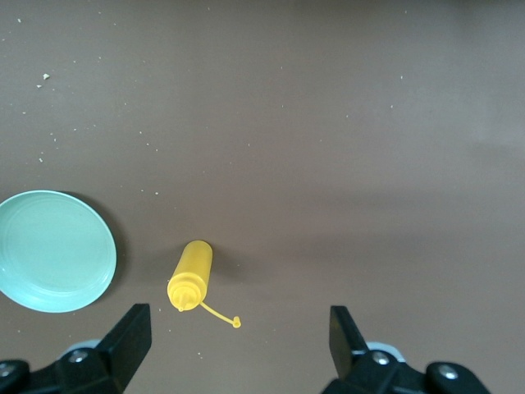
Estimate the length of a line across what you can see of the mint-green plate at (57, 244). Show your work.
Physical size ≈ 19.6 cm
Edges: (58, 192), (58, 312)
Size in pixels = 312 - 192 = 120 px
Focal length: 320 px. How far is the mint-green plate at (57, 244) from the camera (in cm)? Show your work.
Depth = focal length · physical size / size in pixels = 320 · 19.6 / 120 = 52.3 cm
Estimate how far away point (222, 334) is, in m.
0.556
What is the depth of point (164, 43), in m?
0.460
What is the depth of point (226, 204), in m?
0.509
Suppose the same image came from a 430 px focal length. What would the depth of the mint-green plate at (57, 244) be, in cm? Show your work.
Depth = focal length · physical size / size in pixels = 430 · 19.6 / 120 = 70.2 cm
